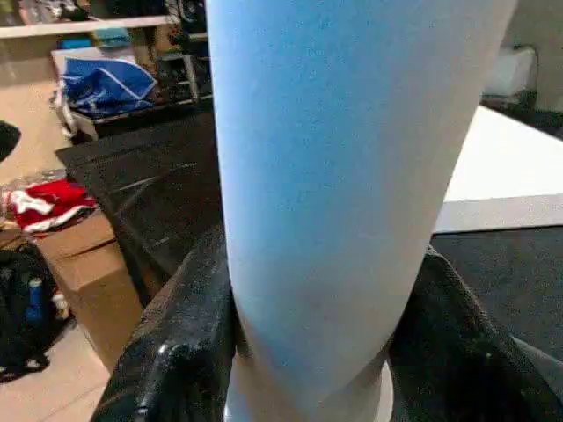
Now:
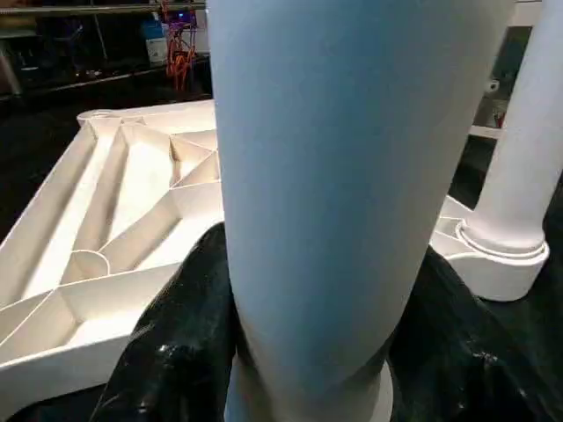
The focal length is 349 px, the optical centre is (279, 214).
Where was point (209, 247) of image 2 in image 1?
on the gripper
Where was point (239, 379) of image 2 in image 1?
on the gripper
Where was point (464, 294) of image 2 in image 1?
on the gripper
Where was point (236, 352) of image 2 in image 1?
on the gripper
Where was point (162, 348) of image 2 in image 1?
on the gripper
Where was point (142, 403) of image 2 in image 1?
on the gripper
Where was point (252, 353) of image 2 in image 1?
on the gripper
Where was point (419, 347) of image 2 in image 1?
on the gripper
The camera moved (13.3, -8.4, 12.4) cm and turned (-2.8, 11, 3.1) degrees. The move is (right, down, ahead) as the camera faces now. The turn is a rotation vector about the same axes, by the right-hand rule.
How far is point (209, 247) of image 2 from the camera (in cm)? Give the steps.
Match in image 1: it moves with the camera, so can't triangulate
Depth ≈ 7.7 cm
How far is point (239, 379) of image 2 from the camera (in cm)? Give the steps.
Match in image 1: it moves with the camera, so can't triangulate
Depth ≈ 8.0 cm
